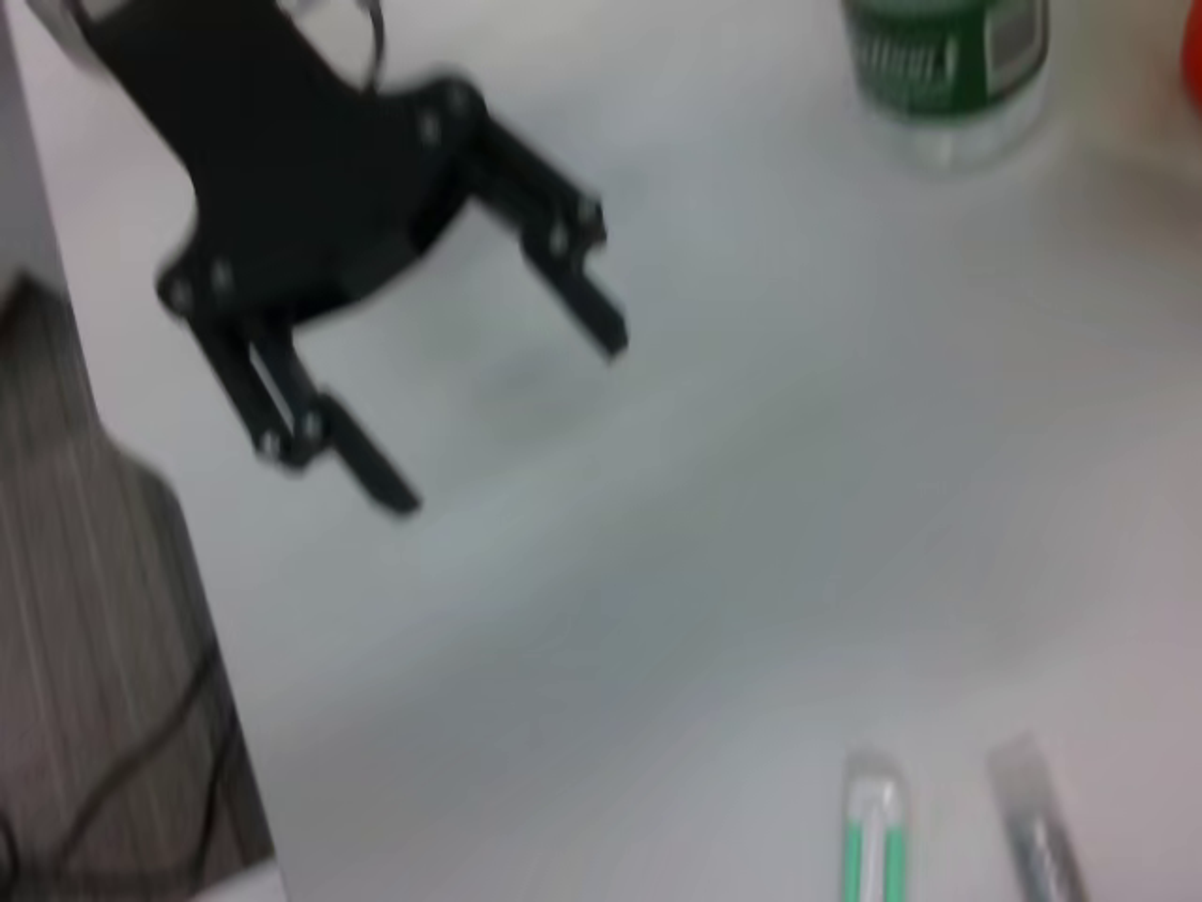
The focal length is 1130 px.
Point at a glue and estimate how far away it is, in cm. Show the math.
Pixel: (1041, 850)
Opposite edges: (1005, 833), (1062, 815)
Apparent size = √((1062 - 1005)² + (833 - 815)²) = 60 px
Physical size ≈ 1.5 cm
Distance = focal length × physical size / apparent size = 1130 × 1.5 / 60 = 28.2 cm
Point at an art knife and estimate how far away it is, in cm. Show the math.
Pixel: (876, 839)
Opposite edges: (842, 826), (908, 826)
Apparent size = 908 - 842 = 66 px
Physical size ≈ 1.7 cm
Distance = focal length × physical size / apparent size = 1130 × 1.7 / 66 = 29.1 cm
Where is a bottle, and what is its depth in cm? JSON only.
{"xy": [949, 68], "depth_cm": 32.9}
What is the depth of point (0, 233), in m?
0.857
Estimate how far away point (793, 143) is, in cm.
39.2
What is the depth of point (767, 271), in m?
0.377
